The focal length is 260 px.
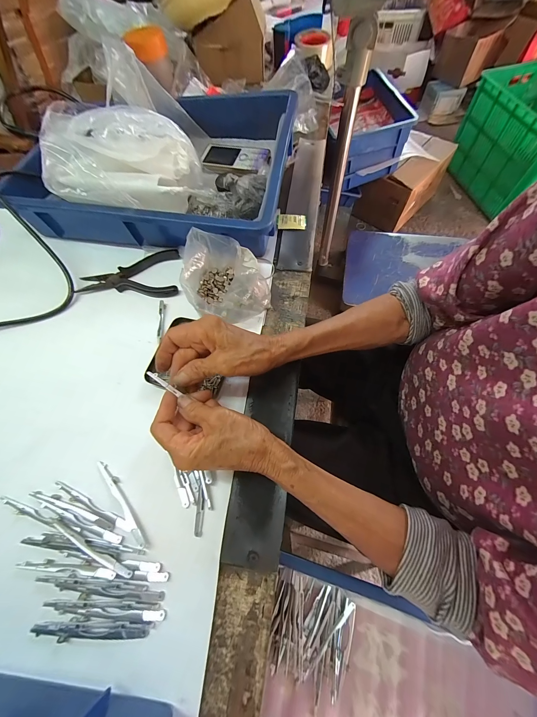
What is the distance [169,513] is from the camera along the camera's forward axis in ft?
0.869

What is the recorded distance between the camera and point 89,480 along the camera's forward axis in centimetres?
28.5

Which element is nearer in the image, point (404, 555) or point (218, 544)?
point (404, 555)

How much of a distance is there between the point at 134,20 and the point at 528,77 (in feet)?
5.932

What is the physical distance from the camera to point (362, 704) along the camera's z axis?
12.58 inches

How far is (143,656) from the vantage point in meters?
0.219

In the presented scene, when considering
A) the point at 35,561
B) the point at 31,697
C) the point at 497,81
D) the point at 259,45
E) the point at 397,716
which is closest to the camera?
the point at 31,697

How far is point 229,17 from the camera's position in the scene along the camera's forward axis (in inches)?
23.56

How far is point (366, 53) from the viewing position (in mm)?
560

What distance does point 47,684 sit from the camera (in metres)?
0.217

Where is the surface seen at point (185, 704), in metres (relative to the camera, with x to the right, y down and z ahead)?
(-0.064, 0.268, 0.206)

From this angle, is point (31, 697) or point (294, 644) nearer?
point (31, 697)

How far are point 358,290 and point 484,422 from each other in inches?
34.94

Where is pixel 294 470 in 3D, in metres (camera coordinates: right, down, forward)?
(0.022, 0.094, 0.221)

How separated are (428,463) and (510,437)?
0.319ft

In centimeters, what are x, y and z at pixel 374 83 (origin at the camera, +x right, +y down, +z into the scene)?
(46.2, -119.3, 115.1)

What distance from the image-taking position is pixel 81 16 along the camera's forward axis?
1.938 ft

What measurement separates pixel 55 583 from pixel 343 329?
0.372 metres

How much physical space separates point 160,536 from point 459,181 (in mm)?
1964

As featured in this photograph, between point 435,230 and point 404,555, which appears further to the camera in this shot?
point 435,230

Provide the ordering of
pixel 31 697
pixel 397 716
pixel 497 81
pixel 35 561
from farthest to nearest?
1. pixel 497 81
2. pixel 397 716
3. pixel 35 561
4. pixel 31 697

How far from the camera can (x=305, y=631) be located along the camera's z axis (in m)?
0.341

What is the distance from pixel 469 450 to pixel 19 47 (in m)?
1.576
